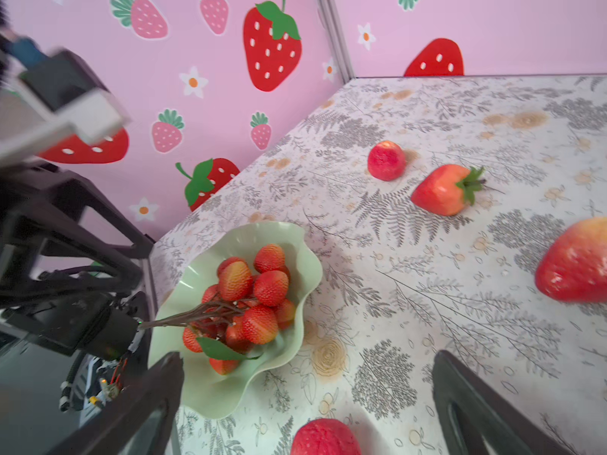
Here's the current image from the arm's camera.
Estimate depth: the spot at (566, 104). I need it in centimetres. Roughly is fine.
I'd say 34 centimetres.
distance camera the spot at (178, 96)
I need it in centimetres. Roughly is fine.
59 centimetres from the camera.
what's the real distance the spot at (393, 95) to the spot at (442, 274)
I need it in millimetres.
About 448 millimetres apart.
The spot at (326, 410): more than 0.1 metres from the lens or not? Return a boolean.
True
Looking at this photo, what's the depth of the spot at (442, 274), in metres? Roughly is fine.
Maybe 0.28 metres.
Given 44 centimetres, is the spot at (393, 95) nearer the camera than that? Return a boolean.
False
